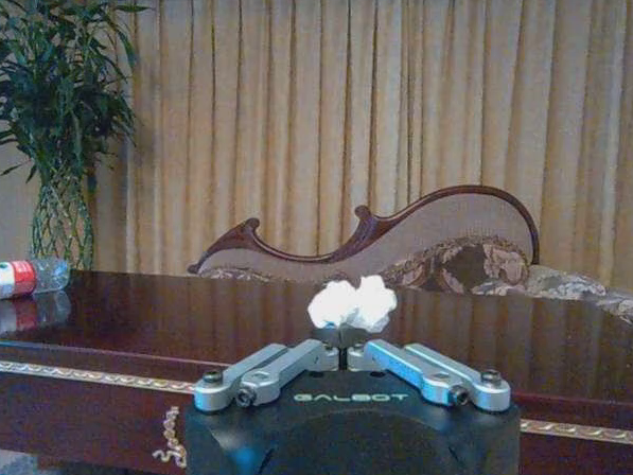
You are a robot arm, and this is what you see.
**What's the 3D distance the surface at (587, 47) to the surface at (197, 71)?**
230cm

**How far does the camera sit from the surface at (142, 55)?**
272cm

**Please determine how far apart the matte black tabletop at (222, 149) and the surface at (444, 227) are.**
no matte black tabletop visible

**Is a sofa in the frame? Answer yes or no.**
yes

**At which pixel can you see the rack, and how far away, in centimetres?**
no rack in view

